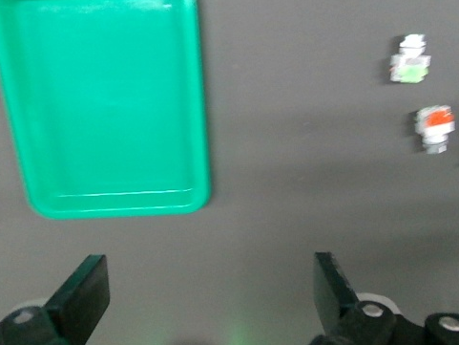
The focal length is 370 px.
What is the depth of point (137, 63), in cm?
51.2
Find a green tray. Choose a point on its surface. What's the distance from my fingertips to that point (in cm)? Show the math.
Where the fingertips would meet: pixel (212, 279), depth ≈ 16.4 cm
Green tray: pixel (199, 97), depth ≈ 49.7 cm
Ahead = object depth - fingertip depth = 49.7 - 16.4 = 33.3 cm
Right of the fingertips ≈ -3.8 cm
Down from the fingertips ≈ -11.8 cm
Straight-line distance = √(ahead² + right² + down²) = √(33.3² + (-3.8)² + (-11.8)²) = 35.5 cm
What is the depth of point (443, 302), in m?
0.65
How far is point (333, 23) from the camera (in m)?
0.50
